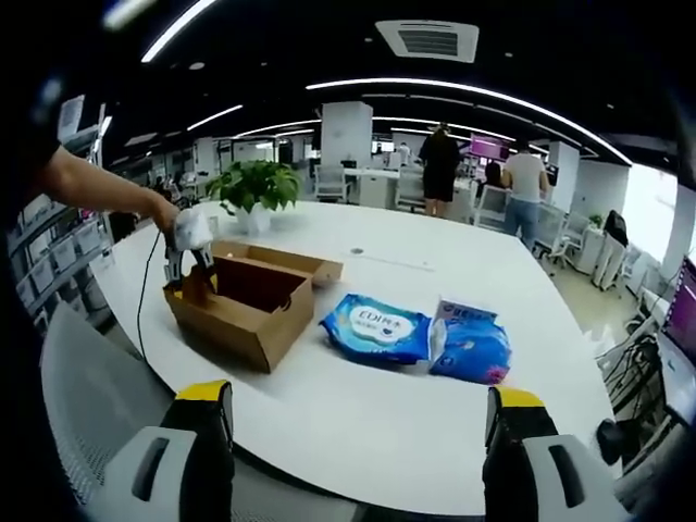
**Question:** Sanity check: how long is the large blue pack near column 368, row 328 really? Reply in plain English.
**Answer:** The length of the large blue pack near column 368, row 328 is about 17.2 centimetres.

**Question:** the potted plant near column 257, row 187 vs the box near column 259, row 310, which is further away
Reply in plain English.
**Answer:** Between the box near column 259, row 310 and the potted plant near column 257, row 187, the one that lies farther from the camera is the potted plant.

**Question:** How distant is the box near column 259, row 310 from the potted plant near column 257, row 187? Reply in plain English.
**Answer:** The potted plant near column 257, row 187 and the box near column 259, row 310 sit about 51.8 centimetres from each other.

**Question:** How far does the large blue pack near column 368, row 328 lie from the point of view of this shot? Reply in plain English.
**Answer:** From the viewpoint of this photo, the large blue pack near column 368, row 328 is 37.4 centimetres away.

